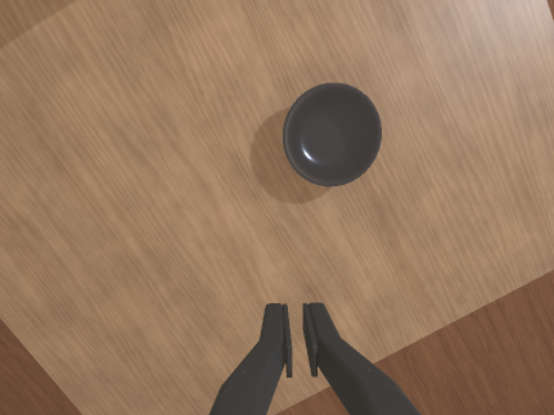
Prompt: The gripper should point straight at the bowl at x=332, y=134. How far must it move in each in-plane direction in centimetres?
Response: right 5.6, up 8.9

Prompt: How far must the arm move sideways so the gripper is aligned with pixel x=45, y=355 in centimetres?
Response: left 28.3

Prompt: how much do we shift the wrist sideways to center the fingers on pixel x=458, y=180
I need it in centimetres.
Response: right 20.4

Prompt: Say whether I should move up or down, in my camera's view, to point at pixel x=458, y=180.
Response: up

